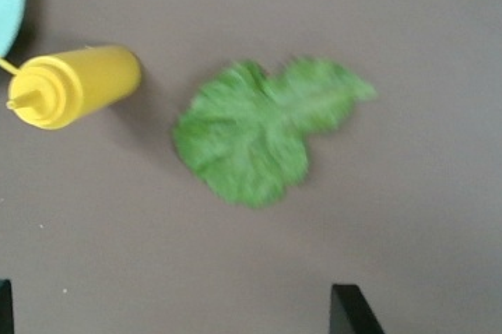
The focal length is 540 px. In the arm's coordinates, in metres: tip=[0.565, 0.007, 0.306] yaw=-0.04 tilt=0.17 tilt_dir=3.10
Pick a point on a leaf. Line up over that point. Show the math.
Leaf: pixel (246, 123)
Spot straight below the gripper: (256, 128)
Error right in the picture ≈ -0.007 m
Error up in the picture ≈ 0.004 m
Picture right, in the arm's axes = (cos(yaw), sin(yaw)) = (cos(-0.04), sin(-0.04)) = (0.999, -0.040)
Picture up, in the arm's axes = (-sin(yaw), cos(yaw)) = (0.040, 0.999)
Move = error right × picture right + error up × picture up = -0.007 × (0.999, -0.040) + 0.004 × (0.040, 0.999) = (-0.007, 0.004) m
New position = tip + move = (0.565, 0.007) + (-0.007, 0.004) = (0.558, 0.011) m
Length of the move = √((-0.007)² + 0.004²) = 0.008 m
Already lined up (within 0.02 m)? 0.008 < 0.02, so yes
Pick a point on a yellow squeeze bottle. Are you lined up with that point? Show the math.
Yellow squeeze bottle: pixel (55, 88)
Spot straight below the gripper: (256, 128)
Error right in the picture ≈ -0.112 m
Error up in the picture ≈ 0.048 m
Picture right, in the arm's axes = (cos(yaw), sin(yaw)) = (cos(-0.04), sin(-0.04)) = (0.999, -0.040)
Picture up, in the arm's axes = (-sin(yaw), cos(yaw)) = (0.040, 0.999)
Move = error right × picture right + error up × picture up = -0.112 × (0.999, -0.040) + 0.048 × (0.040, 0.999) = (-0.110, 0.052) m
New position = tip + move = (0.565, 0.007) + (-0.110, 0.052) = (0.455, 0.059) m
Length of the move = √((-0.110)² + 0.052²) = 0.122 m
Lined up (within 0.02 m)? 0.122 ≥ 0.02, so no
